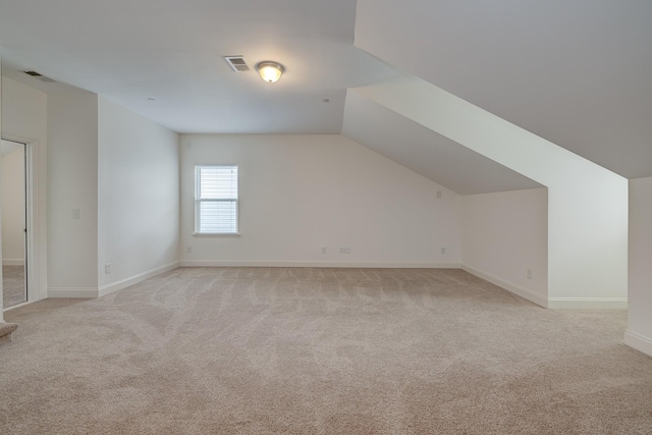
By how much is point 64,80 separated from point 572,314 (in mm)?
6263

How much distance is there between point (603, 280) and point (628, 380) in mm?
2108

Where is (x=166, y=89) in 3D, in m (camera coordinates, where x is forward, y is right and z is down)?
(4.25, -1.96, -1.58)

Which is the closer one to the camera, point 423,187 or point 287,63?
point 287,63

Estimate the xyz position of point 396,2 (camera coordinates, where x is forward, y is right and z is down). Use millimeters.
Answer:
(2230, 458, -1391)

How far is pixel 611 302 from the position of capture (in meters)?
3.96

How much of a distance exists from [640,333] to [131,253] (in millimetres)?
5976

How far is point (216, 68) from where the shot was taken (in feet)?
11.8

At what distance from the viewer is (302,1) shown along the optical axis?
7.96ft

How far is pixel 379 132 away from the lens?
5355mm

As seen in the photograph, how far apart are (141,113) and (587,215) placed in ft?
20.4

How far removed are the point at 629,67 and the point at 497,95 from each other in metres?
0.95

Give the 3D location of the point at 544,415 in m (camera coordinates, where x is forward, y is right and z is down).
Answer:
(1.88, 1.19, 1.08)

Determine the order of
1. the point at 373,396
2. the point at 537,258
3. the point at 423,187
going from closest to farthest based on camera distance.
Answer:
the point at 373,396
the point at 537,258
the point at 423,187

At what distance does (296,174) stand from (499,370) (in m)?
5.13

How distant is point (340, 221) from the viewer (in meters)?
6.83

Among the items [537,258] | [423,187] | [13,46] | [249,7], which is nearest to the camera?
[249,7]

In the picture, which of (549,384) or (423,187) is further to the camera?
(423,187)

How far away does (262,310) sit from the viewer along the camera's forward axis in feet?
12.7

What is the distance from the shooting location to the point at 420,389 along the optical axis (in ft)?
7.04

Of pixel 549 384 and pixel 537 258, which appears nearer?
pixel 549 384

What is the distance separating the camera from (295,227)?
6.84 meters

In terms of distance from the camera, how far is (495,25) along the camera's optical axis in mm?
2020
